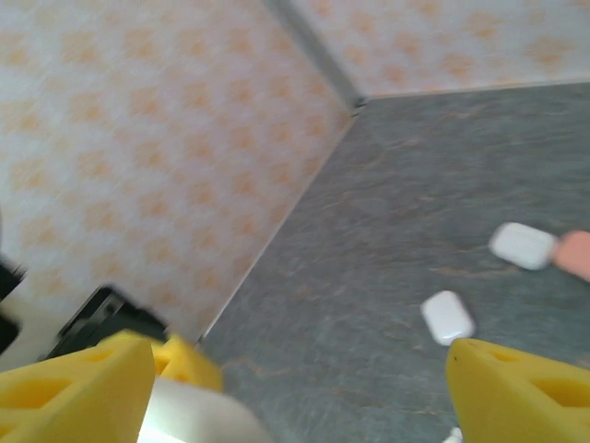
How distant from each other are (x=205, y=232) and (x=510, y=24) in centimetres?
63.5

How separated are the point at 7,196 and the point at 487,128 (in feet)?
2.481

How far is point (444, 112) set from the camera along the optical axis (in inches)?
24.44

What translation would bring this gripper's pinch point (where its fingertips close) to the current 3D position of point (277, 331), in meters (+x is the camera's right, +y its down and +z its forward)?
(-0.035, 0.151, 0.499)

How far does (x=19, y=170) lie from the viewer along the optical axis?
0.573 m

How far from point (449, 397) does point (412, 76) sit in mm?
573

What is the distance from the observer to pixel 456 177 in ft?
1.721

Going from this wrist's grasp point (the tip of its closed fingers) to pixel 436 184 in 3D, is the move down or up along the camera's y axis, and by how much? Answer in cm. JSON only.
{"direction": "up", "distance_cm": 8.7}

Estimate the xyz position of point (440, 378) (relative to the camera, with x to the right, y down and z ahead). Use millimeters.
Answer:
(153, 173, 386)

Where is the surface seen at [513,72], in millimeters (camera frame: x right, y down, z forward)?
(334, -227, 554)

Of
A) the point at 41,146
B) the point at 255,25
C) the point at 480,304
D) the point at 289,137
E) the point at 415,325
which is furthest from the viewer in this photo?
the point at 289,137

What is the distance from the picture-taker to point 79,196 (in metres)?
0.626

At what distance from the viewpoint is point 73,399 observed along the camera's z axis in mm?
62

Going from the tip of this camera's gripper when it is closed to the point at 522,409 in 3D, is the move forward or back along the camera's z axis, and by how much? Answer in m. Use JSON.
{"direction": "back", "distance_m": 0.030}

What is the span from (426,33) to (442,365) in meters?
0.514

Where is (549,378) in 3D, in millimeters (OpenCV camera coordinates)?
(49, 31, 69)

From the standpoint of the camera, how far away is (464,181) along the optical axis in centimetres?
51.1

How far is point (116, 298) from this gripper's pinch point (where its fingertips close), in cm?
14.6

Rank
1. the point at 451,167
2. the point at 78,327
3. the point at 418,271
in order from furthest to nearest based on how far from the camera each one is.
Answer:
the point at 451,167, the point at 418,271, the point at 78,327

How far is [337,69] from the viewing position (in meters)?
0.819

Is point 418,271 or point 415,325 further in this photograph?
point 418,271

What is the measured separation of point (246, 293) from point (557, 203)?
20.74 inches

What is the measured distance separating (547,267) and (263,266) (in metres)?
0.482

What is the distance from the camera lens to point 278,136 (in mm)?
807

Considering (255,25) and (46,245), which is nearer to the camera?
(46,245)

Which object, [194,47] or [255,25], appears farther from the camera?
[255,25]

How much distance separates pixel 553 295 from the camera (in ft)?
1.180
